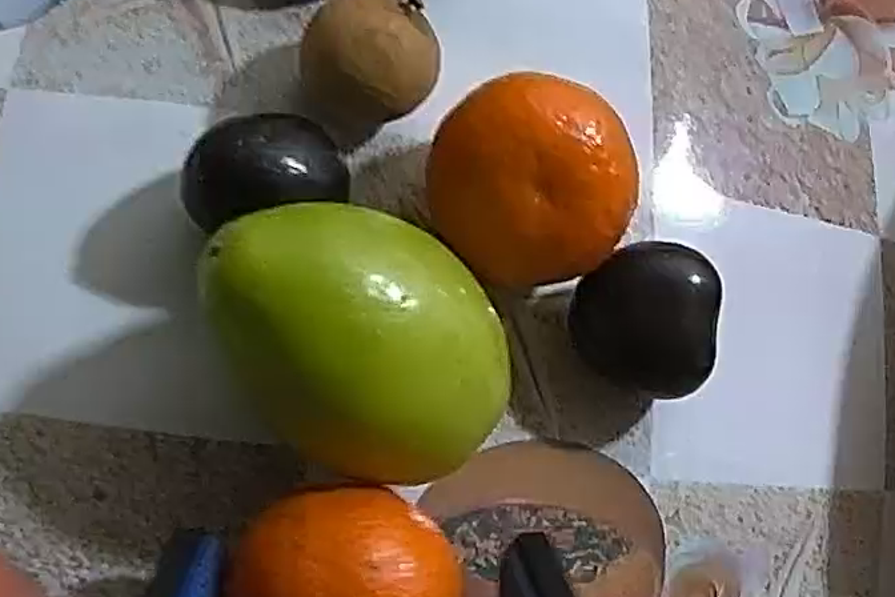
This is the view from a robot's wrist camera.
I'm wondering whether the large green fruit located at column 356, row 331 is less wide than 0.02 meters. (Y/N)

N.

